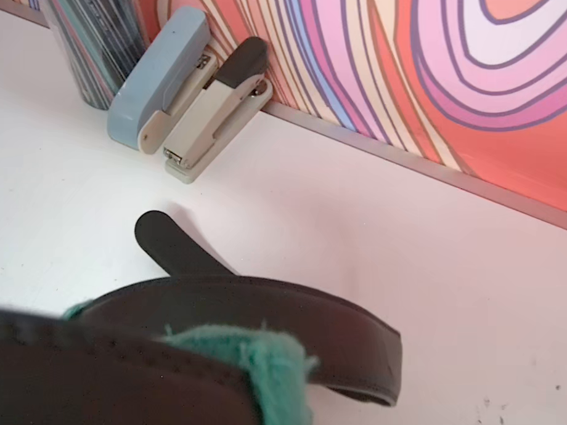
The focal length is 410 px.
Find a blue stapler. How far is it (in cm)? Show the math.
Location: (174, 69)
Endpoints: (122, 143), (207, 24)
Span in pixels = √((207 − 122)² + (143 − 24)²) = 146 px
Real span ≈ 14.8 cm
Distance = focal length × real span / span in pixels = 410 × 14.8 / 146 = 41.6 cm
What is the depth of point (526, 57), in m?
0.346
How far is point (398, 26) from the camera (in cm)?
37.5
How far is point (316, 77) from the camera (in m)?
0.448
